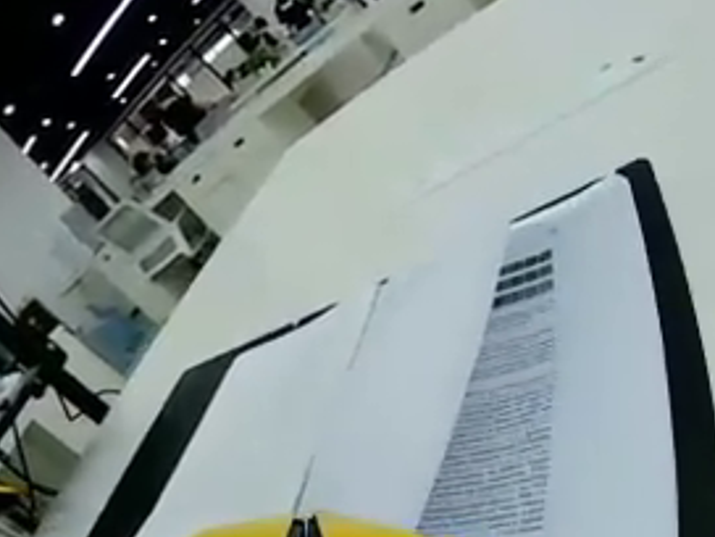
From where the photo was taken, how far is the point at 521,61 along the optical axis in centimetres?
56.9

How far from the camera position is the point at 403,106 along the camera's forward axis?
0.782 meters

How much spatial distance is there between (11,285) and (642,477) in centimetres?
476.2

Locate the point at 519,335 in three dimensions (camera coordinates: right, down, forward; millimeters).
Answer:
(78, 31, 257)

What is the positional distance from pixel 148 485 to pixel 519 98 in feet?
1.590

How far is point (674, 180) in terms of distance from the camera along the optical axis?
266mm

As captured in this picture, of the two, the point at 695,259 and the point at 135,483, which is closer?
the point at 695,259

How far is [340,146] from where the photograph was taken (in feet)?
2.840

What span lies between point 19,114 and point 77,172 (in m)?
0.910

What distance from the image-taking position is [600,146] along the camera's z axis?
0.341 m

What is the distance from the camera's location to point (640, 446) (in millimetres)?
168

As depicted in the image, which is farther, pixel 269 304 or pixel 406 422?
pixel 269 304

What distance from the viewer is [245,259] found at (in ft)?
2.472

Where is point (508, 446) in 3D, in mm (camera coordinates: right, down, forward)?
(62, 70, 210)

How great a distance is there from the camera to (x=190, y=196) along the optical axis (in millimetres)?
2945

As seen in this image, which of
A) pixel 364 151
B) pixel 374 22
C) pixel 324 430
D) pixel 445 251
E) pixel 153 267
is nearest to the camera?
pixel 324 430

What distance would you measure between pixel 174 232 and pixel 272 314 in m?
2.860

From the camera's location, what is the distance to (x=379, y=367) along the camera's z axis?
318mm

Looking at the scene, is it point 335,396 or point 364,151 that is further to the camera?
point 364,151

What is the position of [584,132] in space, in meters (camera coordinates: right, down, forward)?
(0.165, -0.096, 0.369)

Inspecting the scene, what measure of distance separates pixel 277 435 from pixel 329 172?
50.7 centimetres

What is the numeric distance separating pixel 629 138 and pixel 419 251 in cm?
17.5

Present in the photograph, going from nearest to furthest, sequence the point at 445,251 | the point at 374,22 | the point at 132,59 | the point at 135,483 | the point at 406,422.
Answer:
the point at 406,422
the point at 445,251
the point at 135,483
the point at 374,22
the point at 132,59
